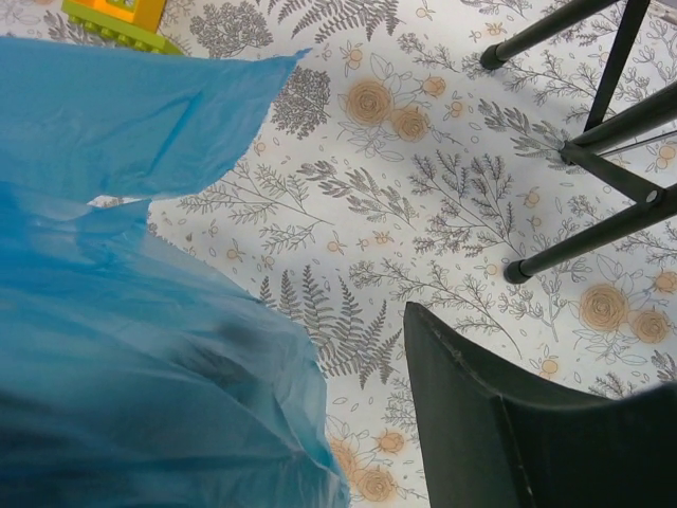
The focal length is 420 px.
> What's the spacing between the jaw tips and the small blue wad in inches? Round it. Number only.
3
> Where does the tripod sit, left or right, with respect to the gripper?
right
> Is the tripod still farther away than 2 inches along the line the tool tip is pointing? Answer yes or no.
Yes.
